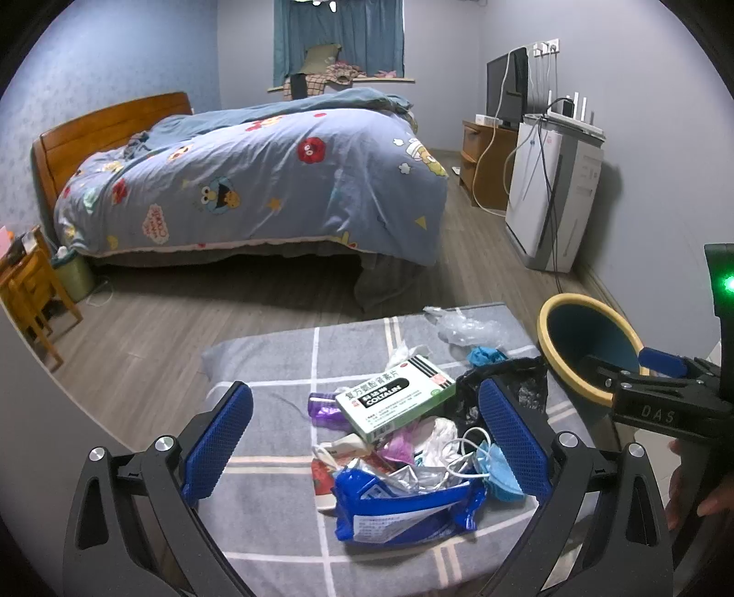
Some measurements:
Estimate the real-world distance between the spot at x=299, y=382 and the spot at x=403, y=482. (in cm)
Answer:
21.1
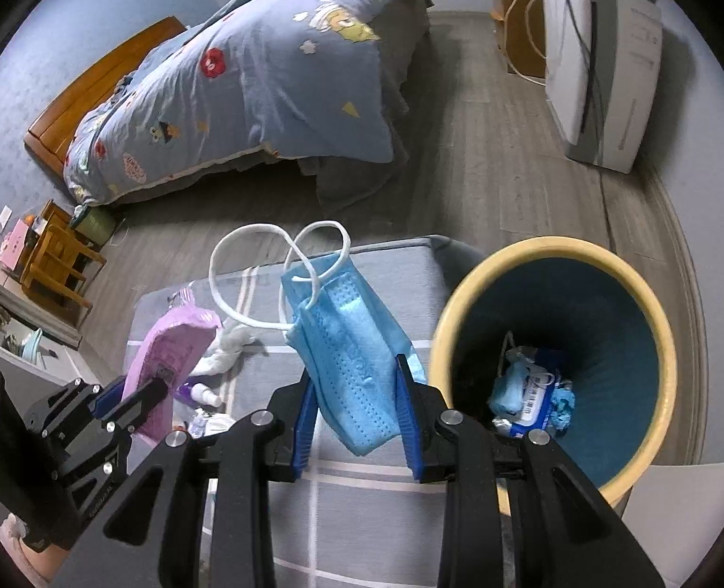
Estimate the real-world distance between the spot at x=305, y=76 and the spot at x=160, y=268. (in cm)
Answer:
81.5
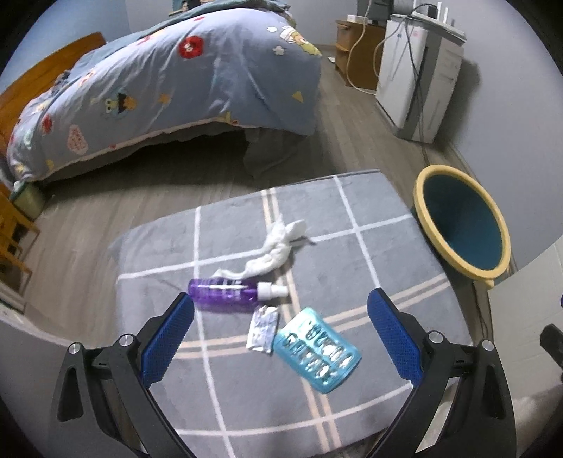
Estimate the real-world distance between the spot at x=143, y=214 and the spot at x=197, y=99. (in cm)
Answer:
42.3
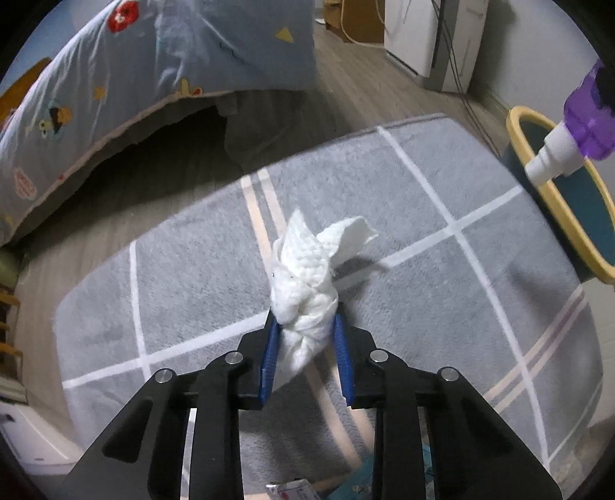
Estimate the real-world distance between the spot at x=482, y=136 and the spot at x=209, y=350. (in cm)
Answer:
82.1
